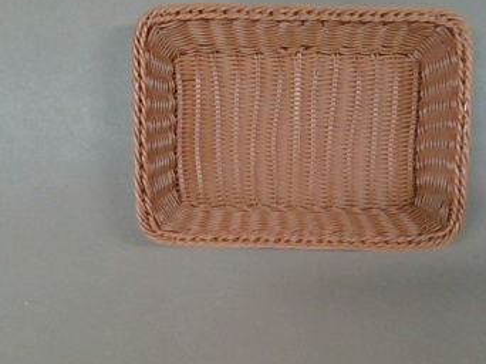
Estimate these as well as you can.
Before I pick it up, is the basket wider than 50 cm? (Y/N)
N
